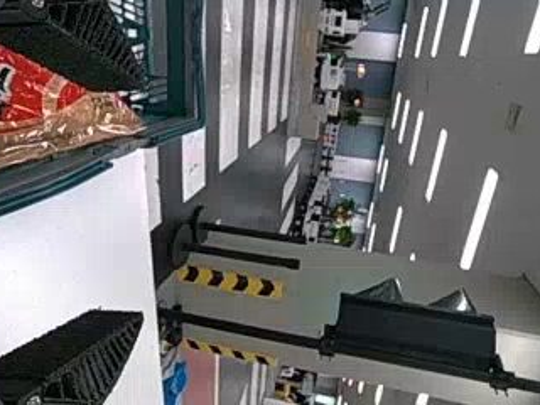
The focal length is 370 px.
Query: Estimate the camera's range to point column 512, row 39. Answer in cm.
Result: From the viewpoint of this photo, point column 512, row 39 is 389.1 centimeters away.
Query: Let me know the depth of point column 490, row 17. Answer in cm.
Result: The camera is separated from point column 490, row 17 by 467.2 centimeters.
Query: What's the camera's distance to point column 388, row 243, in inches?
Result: The z-distance from the camera to point column 388, row 243 is 361.4 inches.
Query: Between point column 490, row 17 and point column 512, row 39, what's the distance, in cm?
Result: Going straight from point column 490, row 17 to point column 512, row 39 covers 104.1 centimeters.
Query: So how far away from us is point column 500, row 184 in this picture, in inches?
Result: In camera coordinates, point column 500, row 184 has a depth of 144.0 inches.
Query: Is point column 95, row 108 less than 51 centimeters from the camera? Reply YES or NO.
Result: YES
